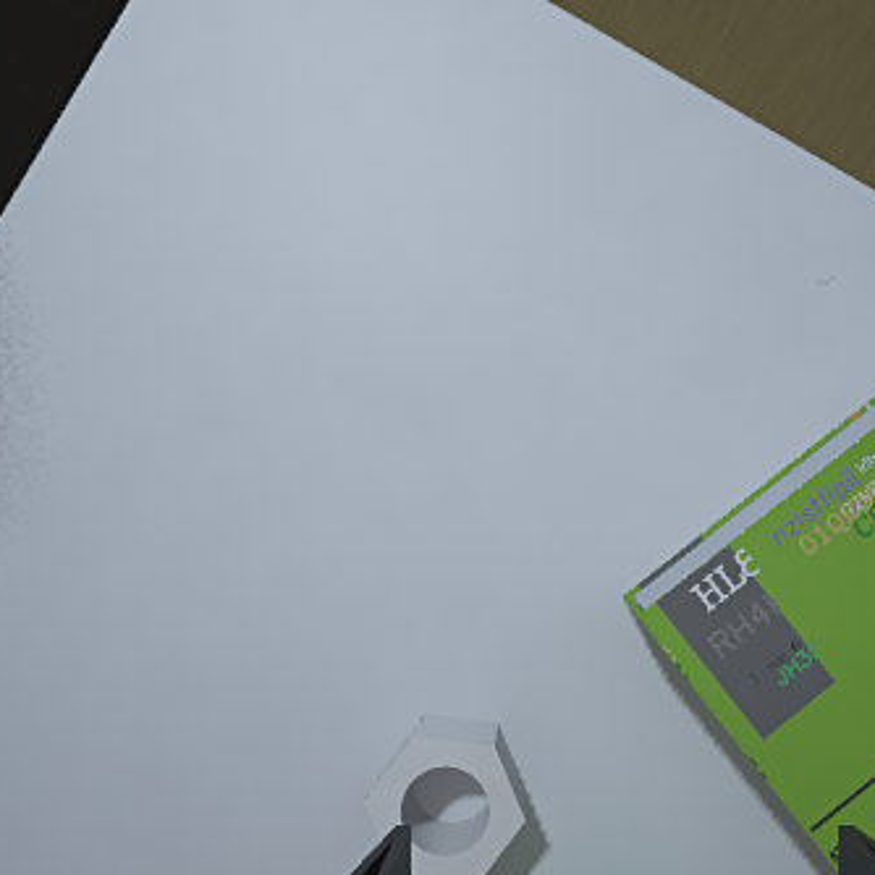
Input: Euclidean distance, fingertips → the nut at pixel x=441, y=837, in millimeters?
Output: 120 mm
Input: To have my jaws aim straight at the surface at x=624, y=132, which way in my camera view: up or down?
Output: up
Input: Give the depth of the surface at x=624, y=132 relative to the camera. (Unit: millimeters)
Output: 230 mm
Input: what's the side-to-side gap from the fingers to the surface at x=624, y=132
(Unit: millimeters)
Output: right 11 mm
